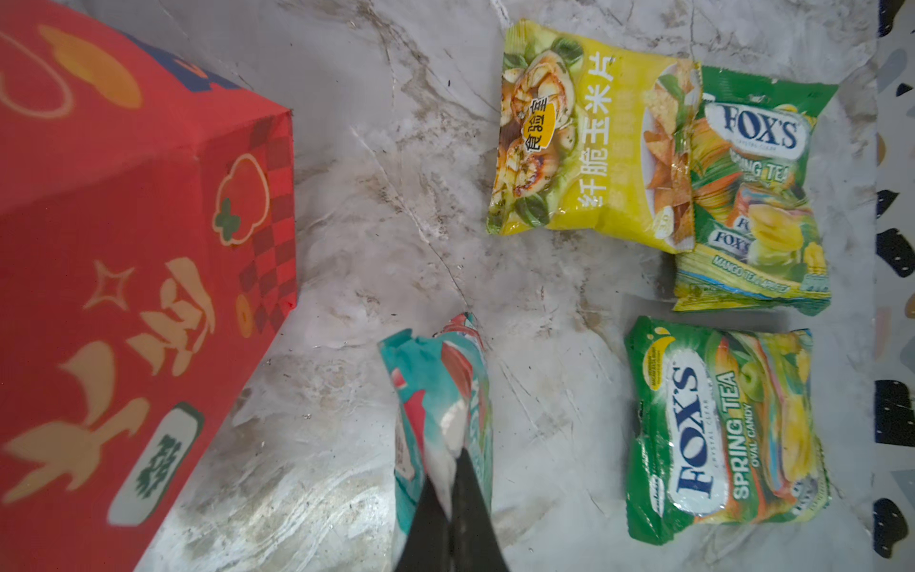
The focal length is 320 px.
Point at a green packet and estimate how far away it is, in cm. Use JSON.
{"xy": [726, 459], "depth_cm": 20.1}
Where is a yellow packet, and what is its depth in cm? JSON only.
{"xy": [598, 104], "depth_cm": 19.9}
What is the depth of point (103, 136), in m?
0.073
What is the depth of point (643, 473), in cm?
20.6
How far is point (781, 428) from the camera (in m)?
0.207
